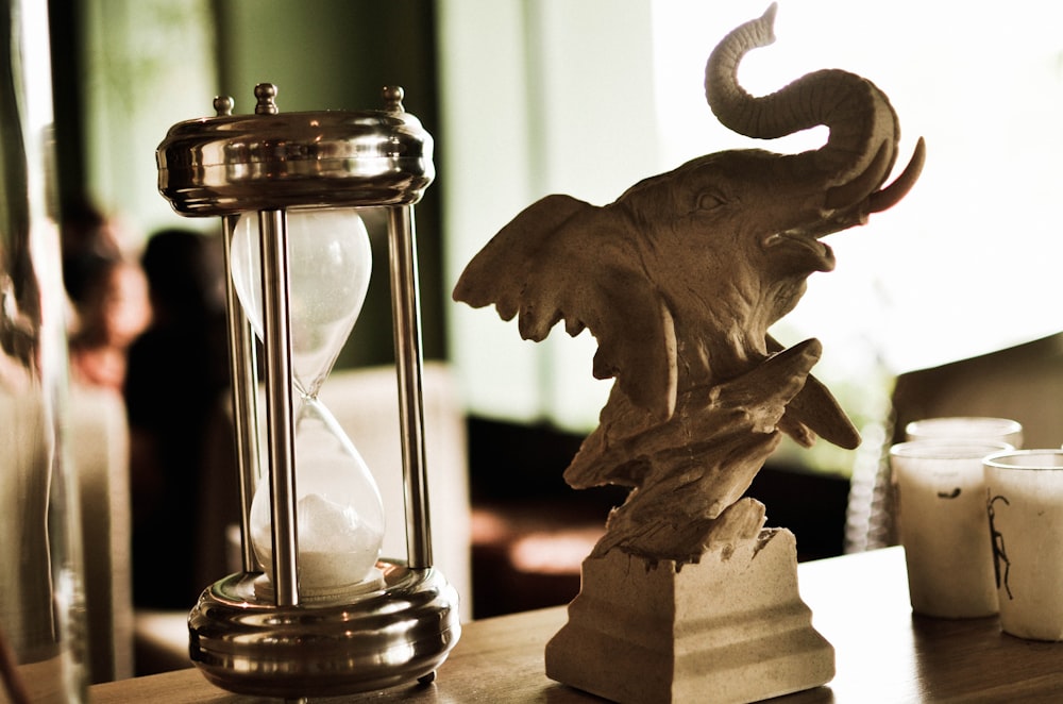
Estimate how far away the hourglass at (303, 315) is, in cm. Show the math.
Opposite edges: (272, 83), (314, 696)
True span ≈ 24.5 cm
Apparent span = sqrt((314 - 272)^2 + (696 - 83)^2) = 614 px
Focal length ≈ 2650 px
Distance from the camera = focal length * true span / apparent span = 2650 * 24.5 / 614 = 105.7 cm
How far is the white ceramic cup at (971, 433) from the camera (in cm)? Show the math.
Opposite edges: (905, 427), (1023, 436)
True span ≈ 5.7 cm
Apparent span = sqrt((1023 - 905)^2 + (436 - 427)^2) = 118 px
Distance from the camera = focal length * true span / apparent span = 2650 * 5.7 / 118 = 128.0 cm
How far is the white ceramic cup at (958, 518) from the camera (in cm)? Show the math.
Opposite edges: (950, 440), (950, 618)
True span ≈ 8.0 cm
Apparent span = 618 - 440 = 178 px
Distance from the camera = focal length * true span / apparent span = 2650 * 8.0 / 178 = 119.1 cm
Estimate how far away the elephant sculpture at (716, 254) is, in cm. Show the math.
Opposite edges: (882, 91), (624, 420)
True span ≈ 16.9 cm
Apparent span = sqrt((882 - 624)^2 + (420 - 91)^2) = 418 px
Distance from the camera = focal length * true span / apparent span = 2650 * 16.9 / 418 = 107.1 cm
